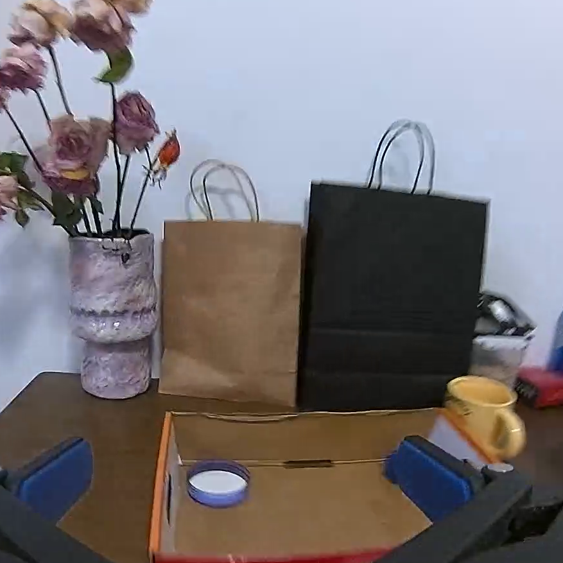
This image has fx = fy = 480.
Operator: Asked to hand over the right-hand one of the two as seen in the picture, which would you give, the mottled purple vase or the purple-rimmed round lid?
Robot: The purple-rimmed round lid.
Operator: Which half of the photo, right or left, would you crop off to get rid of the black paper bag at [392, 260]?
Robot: Right.
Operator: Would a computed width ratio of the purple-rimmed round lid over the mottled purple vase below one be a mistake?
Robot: No.
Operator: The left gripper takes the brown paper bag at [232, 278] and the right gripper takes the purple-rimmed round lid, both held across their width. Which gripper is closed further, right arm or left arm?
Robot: Right arm.
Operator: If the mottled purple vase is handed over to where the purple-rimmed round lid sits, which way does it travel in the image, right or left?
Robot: Right.
